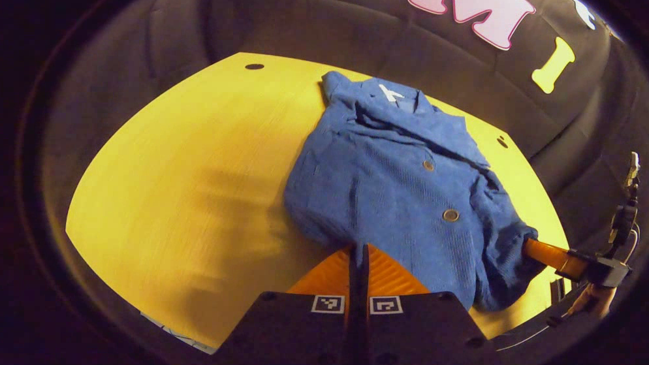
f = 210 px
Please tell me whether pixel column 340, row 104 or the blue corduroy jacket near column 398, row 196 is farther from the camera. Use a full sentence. Of the two, pixel column 340, row 104 and the blue corduroy jacket near column 398, row 196, the farther is pixel column 340, row 104.
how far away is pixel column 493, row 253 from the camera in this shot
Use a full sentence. The range from the camera to pixel column 493, row 253 is 199 mm.
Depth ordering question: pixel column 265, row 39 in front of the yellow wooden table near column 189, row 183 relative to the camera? no
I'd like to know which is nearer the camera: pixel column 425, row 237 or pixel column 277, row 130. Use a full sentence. Looking at pixel column 425, row 237 and pixel column 277, row 130, what sits nearer the lens is pixel column 425, row 237.
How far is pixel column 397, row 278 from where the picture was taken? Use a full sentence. The distance from the camera to pixel column 397, row 278 is 100 mm.
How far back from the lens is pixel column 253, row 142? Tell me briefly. Pixel column 253, row 142 is at a depth of 293 mm.
